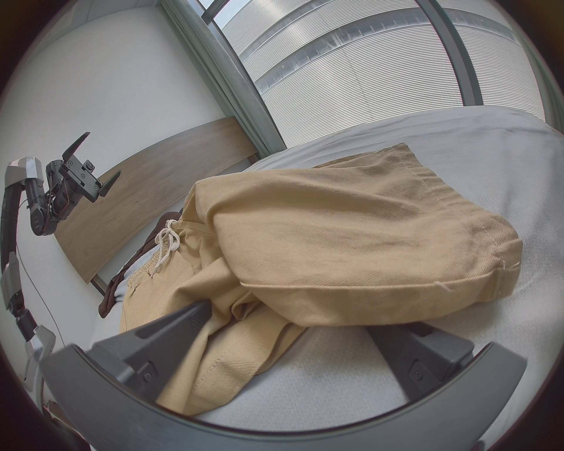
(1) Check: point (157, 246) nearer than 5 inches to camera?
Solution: No.
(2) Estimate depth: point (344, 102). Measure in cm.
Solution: 78.9 centimetres.
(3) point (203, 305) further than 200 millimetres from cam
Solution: No.
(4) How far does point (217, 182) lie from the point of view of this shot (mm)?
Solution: 141 millimetres.
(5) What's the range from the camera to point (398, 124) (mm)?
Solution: 327 millimetres.
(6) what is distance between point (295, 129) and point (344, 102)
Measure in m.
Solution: 0.421 metres.
